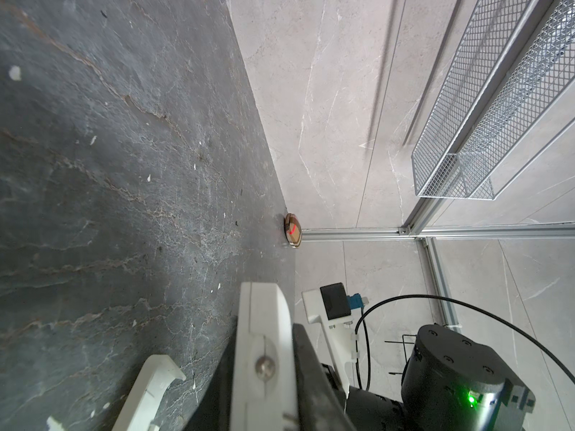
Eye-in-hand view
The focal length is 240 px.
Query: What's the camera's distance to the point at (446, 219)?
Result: It's about 33.6 in away.
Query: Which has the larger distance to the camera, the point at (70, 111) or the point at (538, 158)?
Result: the point at (538, 158)
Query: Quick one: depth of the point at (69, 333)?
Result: About 3.8 in.
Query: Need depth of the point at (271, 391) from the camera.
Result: It's 2.4 in away.
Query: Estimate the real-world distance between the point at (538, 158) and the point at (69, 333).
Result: About 32.2 in, straight-line.
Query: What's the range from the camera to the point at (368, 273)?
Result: Roughly 35.3 in.
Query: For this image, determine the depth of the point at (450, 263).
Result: Somewhere near 34.1 in.
